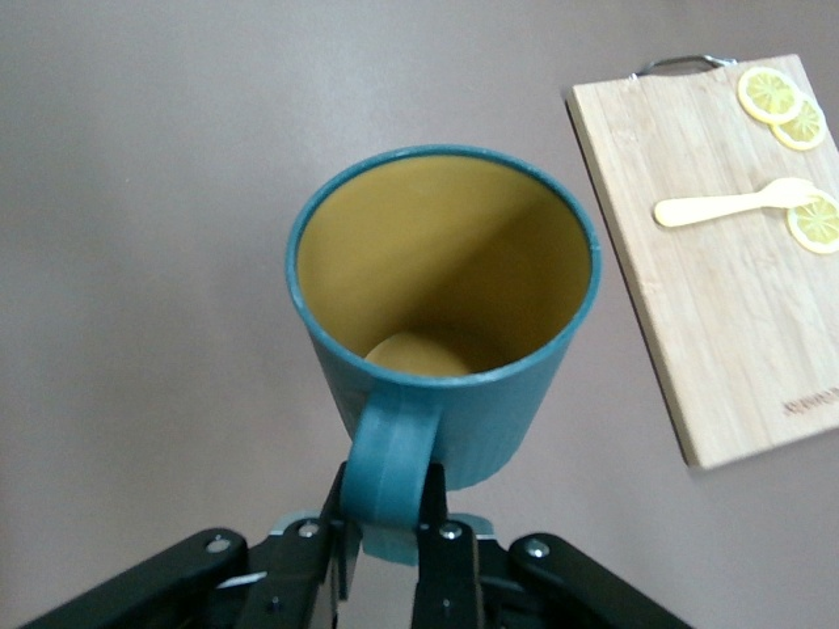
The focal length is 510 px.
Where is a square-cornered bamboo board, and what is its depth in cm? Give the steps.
Pixel: (736, 302)
Opposite edges: (685, 75), (803, 436)
Apparent size = √((803 - 685)² + (436 - 75)²) = 380 px
True size ≈ 32.2 cm
Distance from the camera = focal length × true size / apparent size = 510 × 32.2 / 380 = 43.2 cm
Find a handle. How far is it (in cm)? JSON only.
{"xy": [674, 212], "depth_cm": 41.2}
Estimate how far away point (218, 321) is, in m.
0.36
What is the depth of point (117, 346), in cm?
34.7
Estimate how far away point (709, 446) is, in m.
0.38
